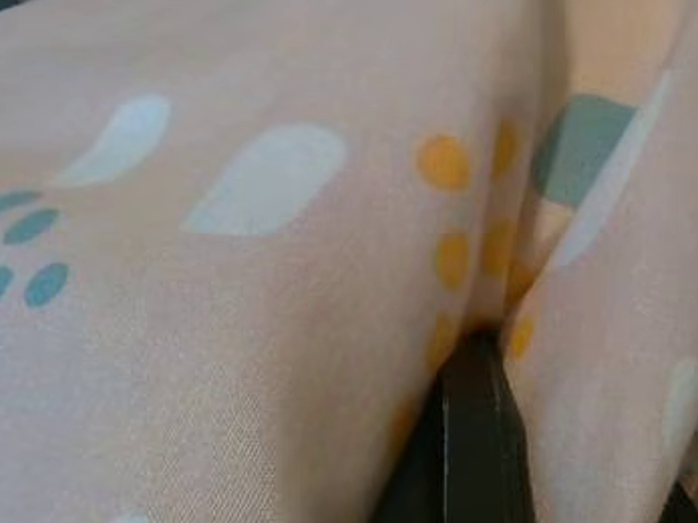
Is the spot at pixel [441, 67] further back in the scene than the spot at pixel [564, 419]? (yes/no)
Answer: yes
Is the spot at pixel [180, 381] at less than 48 millimetres from the camera? (yes/no)
Answer: no
Checking: how far is the spot at pixel [218, 282] from my camera right now?
Answer: 81 millimetres
How far away from the viewer does the spot at pixel [294, 178] sit?
Answer: 93 millimetres
What's the camera depth reading for the spot at pixel [616, 29]?
Answer: 116 millimetres
